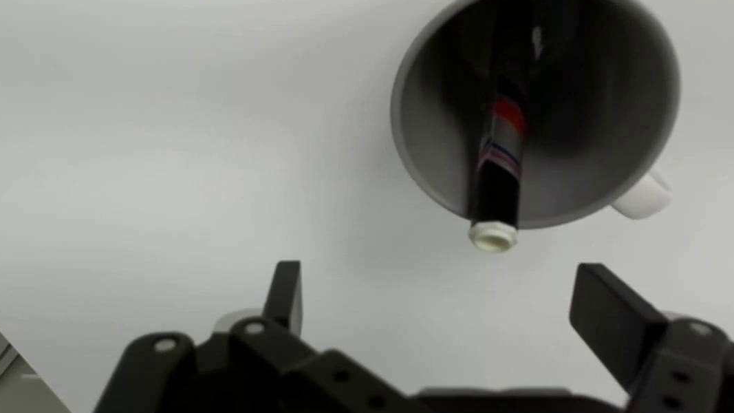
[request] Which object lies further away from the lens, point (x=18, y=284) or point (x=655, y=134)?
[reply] Point (x=18, y=284) is further away.
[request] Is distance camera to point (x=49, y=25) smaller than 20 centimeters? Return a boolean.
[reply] False
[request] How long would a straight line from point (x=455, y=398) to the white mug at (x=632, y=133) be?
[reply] Straight line: 13.6 centimeters.
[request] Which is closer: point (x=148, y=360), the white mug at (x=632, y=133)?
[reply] Point (x=148, y=360) is in front.
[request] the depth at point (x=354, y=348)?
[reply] It's about 43.8 centimeters away.
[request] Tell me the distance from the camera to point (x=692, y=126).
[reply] Depth: 27.9 centimeters.
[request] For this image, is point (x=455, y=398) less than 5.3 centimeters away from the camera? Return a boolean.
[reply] False
